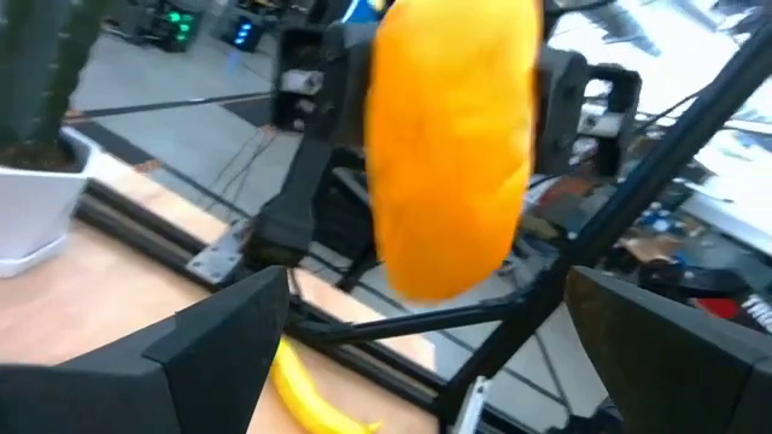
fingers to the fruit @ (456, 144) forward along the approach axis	0.017m
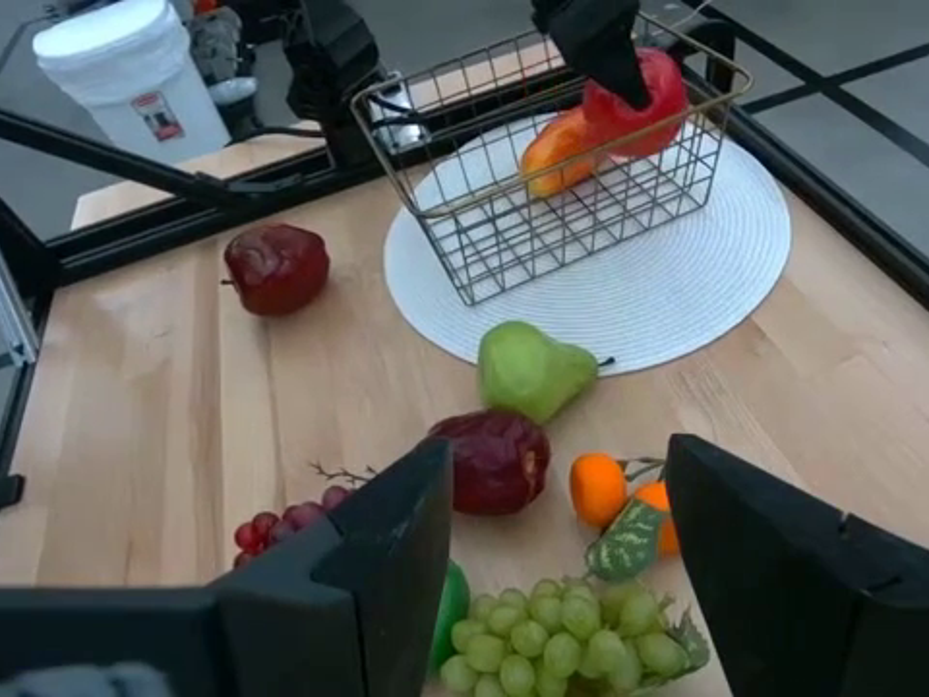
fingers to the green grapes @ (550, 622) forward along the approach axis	0.152m
